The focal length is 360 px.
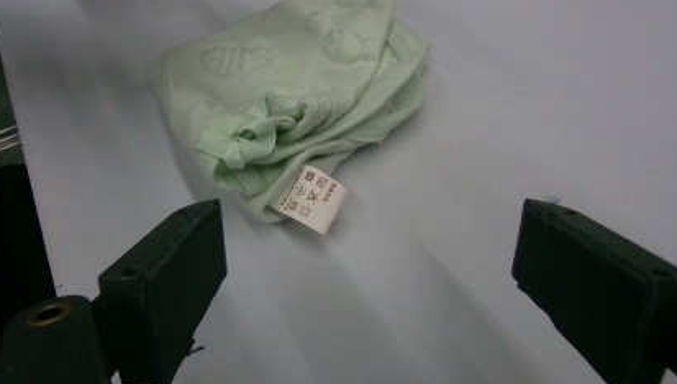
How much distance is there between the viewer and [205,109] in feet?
0.480

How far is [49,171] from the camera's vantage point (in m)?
0.169

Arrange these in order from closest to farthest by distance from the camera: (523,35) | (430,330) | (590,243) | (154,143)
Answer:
1. (590,243)
2. (430,330)
3. (154,143)
4. (523,35)

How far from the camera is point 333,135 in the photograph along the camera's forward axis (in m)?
0.158

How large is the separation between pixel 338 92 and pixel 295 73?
0.025 meters

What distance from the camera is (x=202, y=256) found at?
0.080 m

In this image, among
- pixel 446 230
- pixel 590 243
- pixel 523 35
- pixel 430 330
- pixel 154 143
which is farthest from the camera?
pixel 523 35

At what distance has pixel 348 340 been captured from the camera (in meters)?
0.115

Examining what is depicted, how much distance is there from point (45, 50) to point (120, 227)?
0.144m

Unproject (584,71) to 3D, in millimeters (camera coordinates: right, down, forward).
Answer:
(134, -66, 193)

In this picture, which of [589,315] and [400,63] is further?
[400,63]

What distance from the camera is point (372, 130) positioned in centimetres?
16.7

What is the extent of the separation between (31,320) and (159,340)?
0.019 m

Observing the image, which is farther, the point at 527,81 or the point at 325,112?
the point at 527,81

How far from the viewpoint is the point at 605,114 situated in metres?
0.173

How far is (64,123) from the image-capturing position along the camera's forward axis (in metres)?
0.182

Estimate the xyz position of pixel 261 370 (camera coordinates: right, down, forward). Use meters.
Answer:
(-0.024, 0.056, 0.113)

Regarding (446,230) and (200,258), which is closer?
(200,258)

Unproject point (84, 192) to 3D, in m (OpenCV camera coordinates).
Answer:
(-0.116, 0.000, 0.161)

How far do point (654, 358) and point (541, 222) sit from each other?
3.1 centimetres

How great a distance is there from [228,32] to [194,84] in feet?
0.137

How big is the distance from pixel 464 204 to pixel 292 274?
74 millimetres

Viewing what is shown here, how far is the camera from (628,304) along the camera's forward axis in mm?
64
